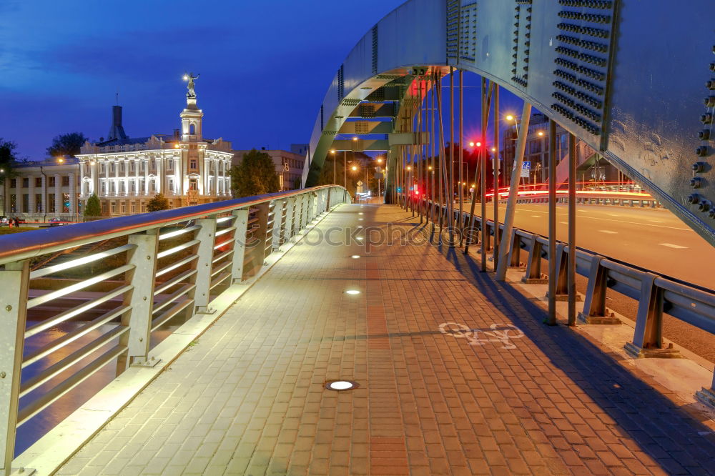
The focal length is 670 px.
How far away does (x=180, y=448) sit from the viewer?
4.00 meters

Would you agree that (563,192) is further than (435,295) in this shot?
Yes

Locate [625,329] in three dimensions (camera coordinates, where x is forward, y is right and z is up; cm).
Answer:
(714, 284, -97)

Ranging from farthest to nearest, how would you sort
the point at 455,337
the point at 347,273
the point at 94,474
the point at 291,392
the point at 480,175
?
the point at 480,175, the point at 347,273, the point at 455,337, the point at 291,392, the point at 94,474

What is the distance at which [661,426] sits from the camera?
14.3 feet

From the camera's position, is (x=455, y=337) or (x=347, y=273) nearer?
(x=455, y=337)

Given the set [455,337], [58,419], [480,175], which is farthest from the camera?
[480,175]

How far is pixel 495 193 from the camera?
39.3 ft

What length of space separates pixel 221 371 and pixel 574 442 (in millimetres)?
2921

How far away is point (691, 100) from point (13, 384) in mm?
3920

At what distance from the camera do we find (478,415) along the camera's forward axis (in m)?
4.54

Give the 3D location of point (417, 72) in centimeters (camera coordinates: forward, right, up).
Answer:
(1902, 168, 467)

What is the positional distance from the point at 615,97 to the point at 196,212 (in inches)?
155

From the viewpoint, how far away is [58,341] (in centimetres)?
400

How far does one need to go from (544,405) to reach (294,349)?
2534 millimetres

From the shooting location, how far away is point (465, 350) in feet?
20.7

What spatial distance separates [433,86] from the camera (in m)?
23.7

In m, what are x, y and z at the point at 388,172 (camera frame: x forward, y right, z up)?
(58.62, 2.70, 5.69)

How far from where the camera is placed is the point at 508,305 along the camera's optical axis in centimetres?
871

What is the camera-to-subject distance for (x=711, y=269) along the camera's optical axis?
12.7m

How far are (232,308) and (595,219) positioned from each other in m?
23.0

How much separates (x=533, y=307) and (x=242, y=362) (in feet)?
13.7
